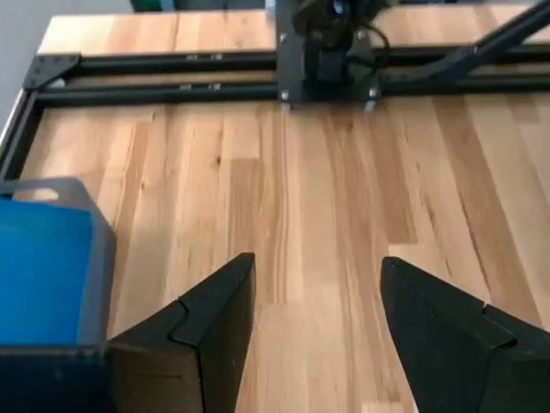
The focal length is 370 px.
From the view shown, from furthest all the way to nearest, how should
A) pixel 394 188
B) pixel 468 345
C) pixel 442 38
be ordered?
pixel 442 38, pixel 394 188, pixel 468 345

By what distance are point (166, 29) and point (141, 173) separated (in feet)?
0.83

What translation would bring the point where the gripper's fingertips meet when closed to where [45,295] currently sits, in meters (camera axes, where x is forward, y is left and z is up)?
(0.189, 0.196, -0.050)

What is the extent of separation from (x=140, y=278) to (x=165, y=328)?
0.34 meters

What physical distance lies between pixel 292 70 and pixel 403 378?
0.38 m

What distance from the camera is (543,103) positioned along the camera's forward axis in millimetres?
470

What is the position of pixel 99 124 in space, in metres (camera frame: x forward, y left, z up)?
(0.482, 0.223, 0.104)

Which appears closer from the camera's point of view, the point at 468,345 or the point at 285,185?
the point at 468,345

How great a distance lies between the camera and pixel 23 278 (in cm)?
29.6

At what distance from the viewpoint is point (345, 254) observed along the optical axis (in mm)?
380

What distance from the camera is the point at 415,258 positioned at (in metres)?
0.37

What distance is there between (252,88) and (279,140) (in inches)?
3.25

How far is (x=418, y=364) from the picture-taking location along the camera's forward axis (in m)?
0.08

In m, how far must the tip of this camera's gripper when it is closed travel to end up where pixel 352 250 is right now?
0.28

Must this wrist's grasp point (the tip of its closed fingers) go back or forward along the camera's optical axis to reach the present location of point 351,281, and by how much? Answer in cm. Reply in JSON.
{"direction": "forward", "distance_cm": 25.5}

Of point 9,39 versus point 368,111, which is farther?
point 9,39

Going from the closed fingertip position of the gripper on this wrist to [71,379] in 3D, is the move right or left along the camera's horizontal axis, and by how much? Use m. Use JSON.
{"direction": "left", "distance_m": 0.034}

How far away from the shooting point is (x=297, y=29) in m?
0.41

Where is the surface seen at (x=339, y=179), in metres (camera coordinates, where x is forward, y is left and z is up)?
(0.425, -0.075, 0.031)

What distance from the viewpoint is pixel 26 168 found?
44.7 cm

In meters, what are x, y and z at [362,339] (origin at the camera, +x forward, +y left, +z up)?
(0.335, -0.081, -0.122)

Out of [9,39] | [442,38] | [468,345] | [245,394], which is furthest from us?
[9,39]

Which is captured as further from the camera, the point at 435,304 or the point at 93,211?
the point at 93,211

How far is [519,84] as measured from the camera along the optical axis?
474 mm

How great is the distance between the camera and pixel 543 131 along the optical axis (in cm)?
44.9

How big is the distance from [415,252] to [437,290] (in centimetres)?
31.8

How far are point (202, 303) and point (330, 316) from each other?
293 millimetres
